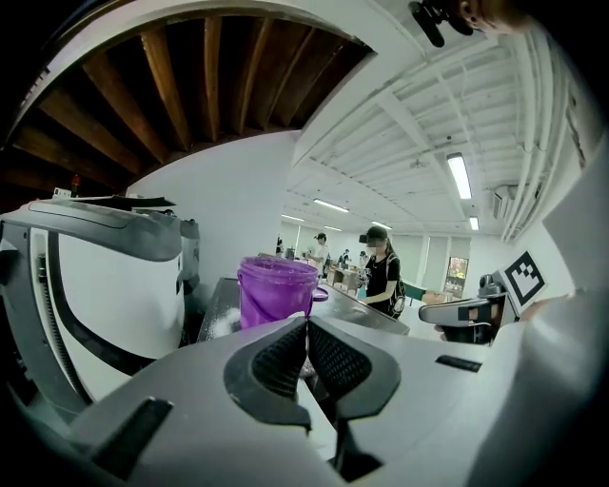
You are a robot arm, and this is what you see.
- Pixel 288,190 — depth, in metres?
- 4.157 m
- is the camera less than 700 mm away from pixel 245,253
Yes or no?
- No
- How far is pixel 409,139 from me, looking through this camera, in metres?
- 1.363 m
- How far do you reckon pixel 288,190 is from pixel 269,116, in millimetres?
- 3008 mm
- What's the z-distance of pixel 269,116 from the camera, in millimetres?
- 1168 mm
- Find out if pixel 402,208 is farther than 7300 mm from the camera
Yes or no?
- No
